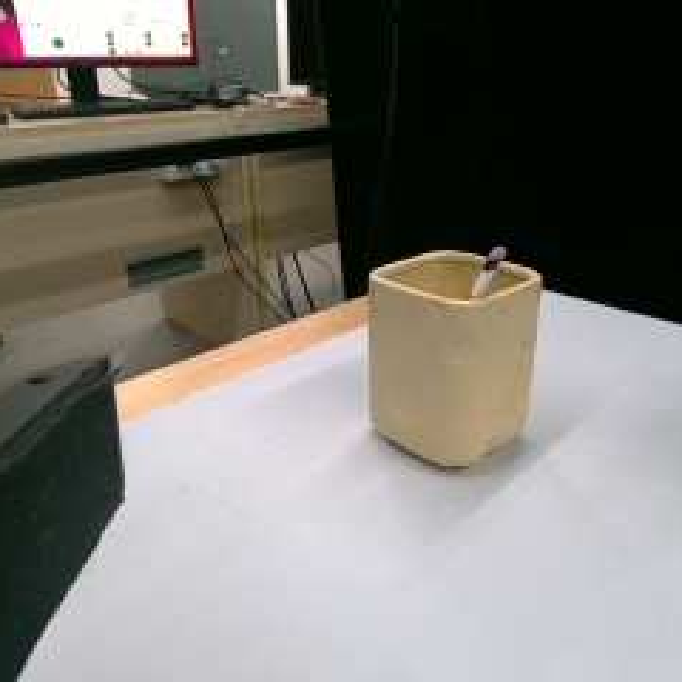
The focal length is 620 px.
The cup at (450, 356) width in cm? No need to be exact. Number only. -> 9
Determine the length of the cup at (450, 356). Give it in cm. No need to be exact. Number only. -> 14
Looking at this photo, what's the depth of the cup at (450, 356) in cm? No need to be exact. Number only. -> 33
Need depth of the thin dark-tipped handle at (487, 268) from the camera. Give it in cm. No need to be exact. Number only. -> 31
